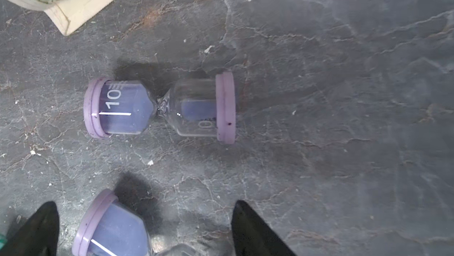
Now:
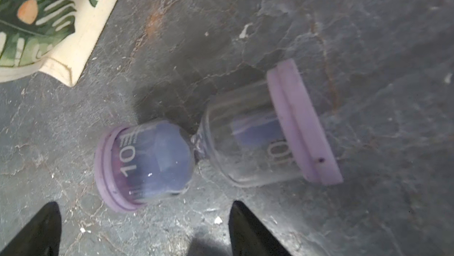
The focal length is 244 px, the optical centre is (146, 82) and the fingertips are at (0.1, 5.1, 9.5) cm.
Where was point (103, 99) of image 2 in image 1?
[90, 56]
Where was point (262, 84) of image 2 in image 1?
[212, 81]
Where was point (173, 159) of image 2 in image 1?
[143, 108]
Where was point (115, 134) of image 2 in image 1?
[103, 81]
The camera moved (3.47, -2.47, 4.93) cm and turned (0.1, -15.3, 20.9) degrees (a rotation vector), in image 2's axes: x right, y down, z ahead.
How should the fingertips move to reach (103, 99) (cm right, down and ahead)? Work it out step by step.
In image 1: (90, 56)
Lens distortion: small
With the camera's turn undone = (90, 56) rotated by (-0.1, 15.3, -20.9) degrees = (149, 67)
Shift in x = 149 − 103 = 46 px
Pixels from centre = 149 − 146 = 3 px
Depth = (focal length × move right − pixels from centre × move ahead) ÷ shift = (244 × 3.47 − 3 × 4.93) ÷ 46 = (846.68 − 14.79) ÷ 46 = 831.89 ÷ 46 = 18.1 cm
Right of the camera = (x − centre x) × depth ÷ focal length = (103 − 146) × 18.1 ÷ 244 = -3.2 cm
Down from the camera = (y − centre y) × depth ÷ focal length = (99 − 82) × 18.1 ÷ 244 = 1.3 cm
Offset = (right, down, depth) − fingertips = (-3.2, 1.3, 18.1) − (0.1, 5.1, 9.5) = (-3.3, -3.8, 8.6) cm
Is that point where the fingertips would close? no
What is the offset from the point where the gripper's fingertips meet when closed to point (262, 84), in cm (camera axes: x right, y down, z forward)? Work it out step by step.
In image 1: (212, 81)
Lens distortion: small
With the camera's turn undone = (212, 81) rotated by (-0.1, 15.3, -20.9) degrees = (282, 42)
Shift in y = 42 − 84 = -42 px
Pixels from centre = 42 − 82 = -40 px
Depth = (focal length × move down − pixels from centre × move ahead) ÷ shift = (244 × (-2.47) − (-40) × 4.93) ÷ (-42) = (-602.68 − (-197.2)) ÷ (-42) = -405.48 ÷ (-42) = 9.7 cm
Right of the camera = (x − centre x) × depth ÷ focal length = (262 − 146) × 9.7 ÷ 244 = 4.6 cm
Down from the camera = (y − centre y) × depth ÷ focal length = (84 − 82) × 9.7 ÷ 244 = 0.1 cm
Offset = (right, down, depth) − fingertips = (4.6, 0.1, 9.7) − (0.1, 5.1, 9.5) = (4.5, -5.0, 0.2) cm
Is that point where the fingertips would close? no
